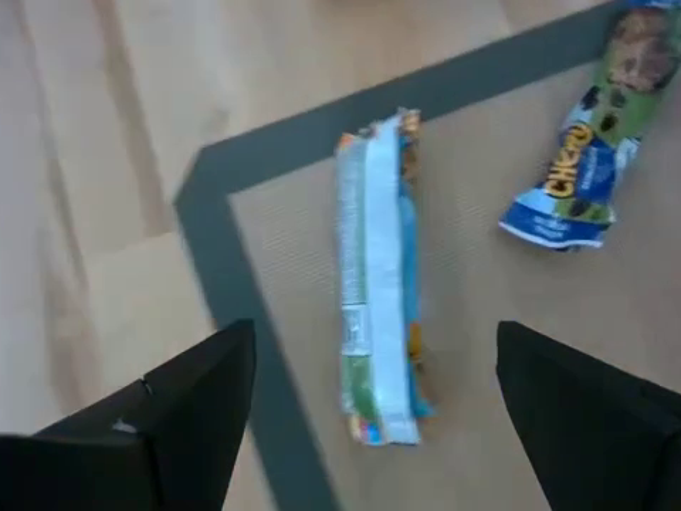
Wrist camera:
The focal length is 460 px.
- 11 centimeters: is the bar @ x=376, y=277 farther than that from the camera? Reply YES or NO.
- YES.
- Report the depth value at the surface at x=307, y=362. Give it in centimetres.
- About 19.4 centimeters.
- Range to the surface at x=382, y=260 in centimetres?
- About 17.6 centimeters.
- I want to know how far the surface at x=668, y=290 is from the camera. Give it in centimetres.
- About 19.9 centimeters.
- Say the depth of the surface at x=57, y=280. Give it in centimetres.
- About 19.9 centimeters.
